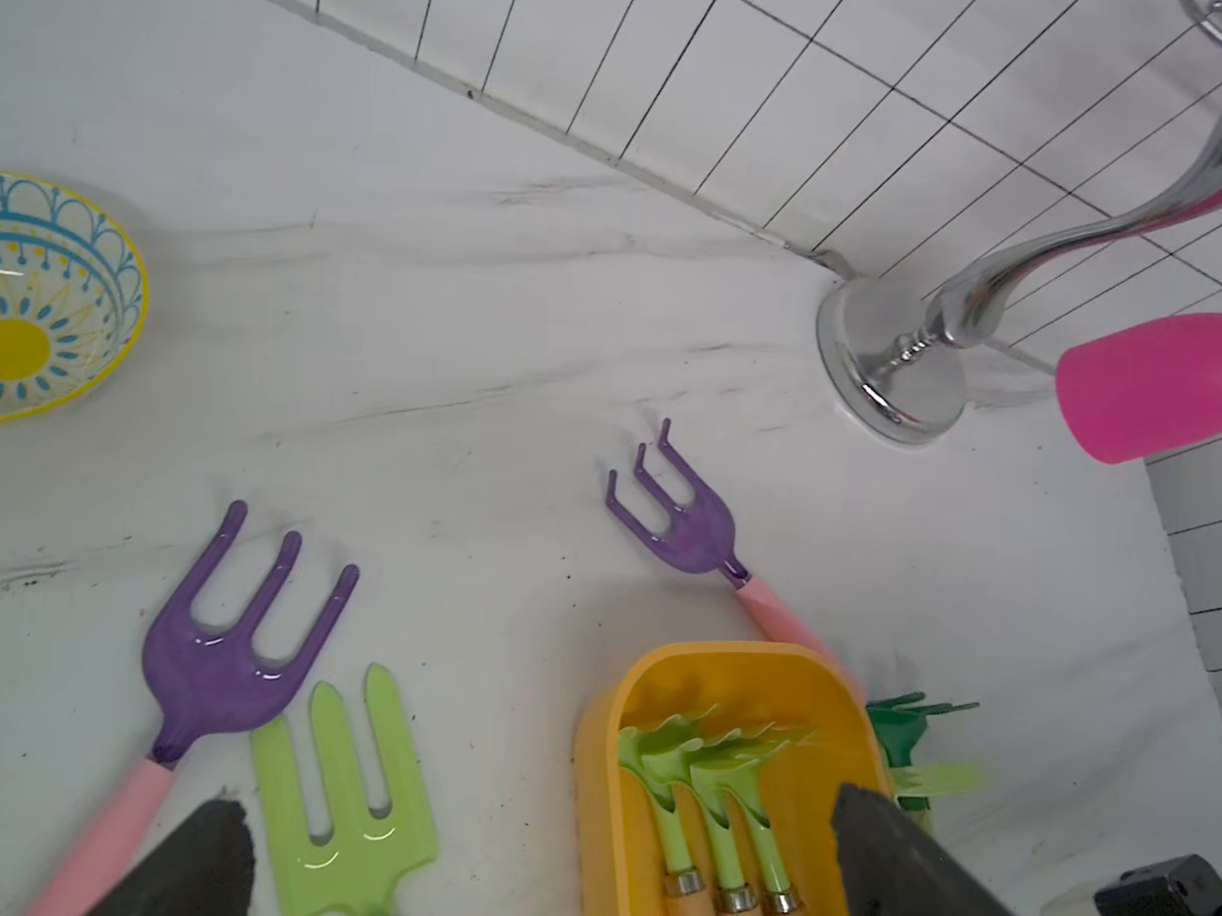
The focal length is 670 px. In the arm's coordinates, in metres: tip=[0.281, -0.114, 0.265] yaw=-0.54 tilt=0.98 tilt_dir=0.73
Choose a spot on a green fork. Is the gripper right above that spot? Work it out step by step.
Green fork: pixel (338, 872)
Going straight down, the gripper lands at: (292, 792)
Gap right in the image ≈ 0.024 m
Gap up in the image ≈ -0.031 m
Image right, in the arm's axes = (cos(yaw), sin(yaw)) = (cos(-0.54), sin(-0.54)) = (0.858, -0.514)
Image up, in the arm's axes = (-sin(yaw), cos(yaw)) = (0.514, 0.858)
Move = gap right × image right + gap up × image up = 0.024 × (0.858, -0.514) + (-0.031) × (0.514, 0.858) = (0.005, -0.039) m
Target = tip + move = (0.281, -0.114) + (0.005, -0.039) = (0.286, -0.153) m
Distance to move = √(0.005² + (-0.039)²) = 0.039 m
Lined up (within 0.02 m)? 0.039 ≥ 0.02, so no
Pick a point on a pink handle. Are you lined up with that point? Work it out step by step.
Pink handle: pixel (101, 856)
Going straight down, the gripper lands at: (292, 792)
Gap right in the image ≈ -0.072 m
Gap up in the image ≈ -0.021 m
Image right, in the arm's axes = (cos(yaw), sin(yaw)) = (cos(-0.54), sin(-0.54)) = (0.858, -0.514)
Image up, in the arm's axes = (-sin(yaw), cos(yaw)) = (0.514, 0.858)
Move = gap right × image right + gap up × image up = -0.072 × (0.858, -0.514) + (-0.021) × (0.514, 0.858) = (-0.073, 0.019) m
Target = tip + move = (0.281, -0.114) + (-0.073, 0.019) = (0.208, -0.095) m
Distance to move = √((-0.073)² + 0.019²) = 0.075 m
Lined up (within 0.02 m)? 0.075 ≥ 0.02, so no
